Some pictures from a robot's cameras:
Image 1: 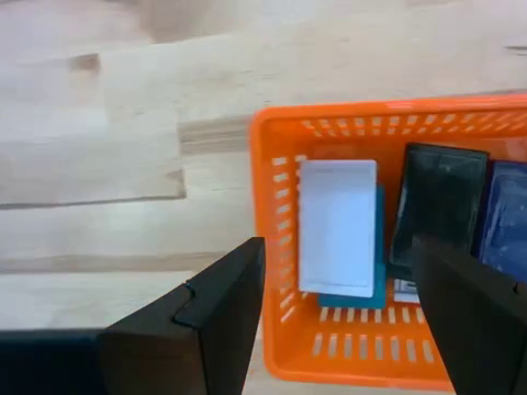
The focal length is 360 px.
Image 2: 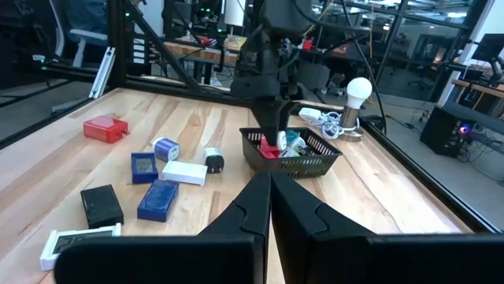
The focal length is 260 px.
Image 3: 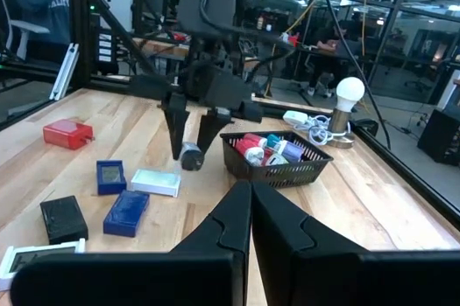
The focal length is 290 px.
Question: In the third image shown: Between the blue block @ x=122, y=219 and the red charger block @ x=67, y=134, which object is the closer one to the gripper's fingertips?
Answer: The blue block.

